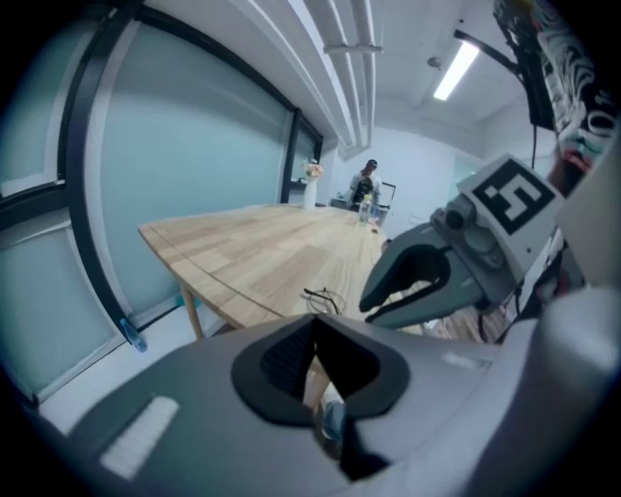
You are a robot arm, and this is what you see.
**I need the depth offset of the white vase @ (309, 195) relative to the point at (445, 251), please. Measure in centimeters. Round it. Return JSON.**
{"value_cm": 94}

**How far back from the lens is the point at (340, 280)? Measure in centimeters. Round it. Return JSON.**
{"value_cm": 28}

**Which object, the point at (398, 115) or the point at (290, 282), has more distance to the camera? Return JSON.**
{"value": "point at (398, 115)"}

